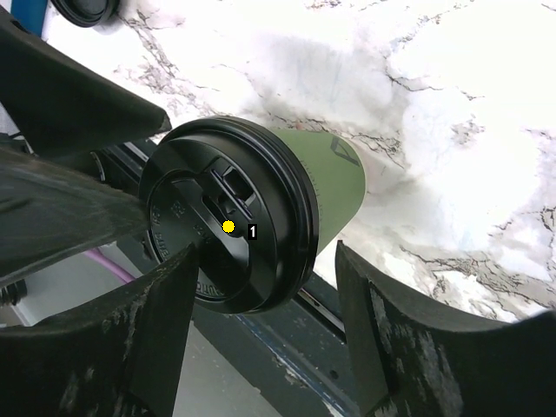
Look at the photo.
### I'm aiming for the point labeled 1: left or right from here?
That's left.

